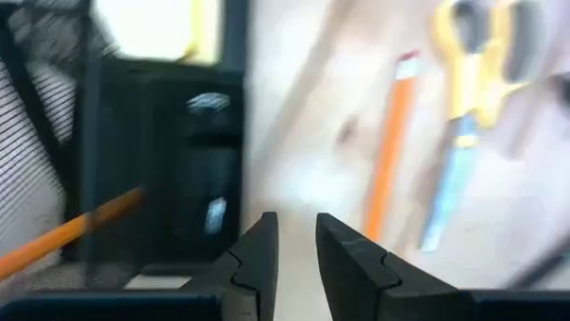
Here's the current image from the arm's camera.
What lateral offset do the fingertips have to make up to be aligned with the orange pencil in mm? right 82
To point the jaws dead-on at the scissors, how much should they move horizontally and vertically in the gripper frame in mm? right 143 and up 71
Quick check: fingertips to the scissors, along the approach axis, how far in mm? 136
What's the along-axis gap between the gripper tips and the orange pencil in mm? 123
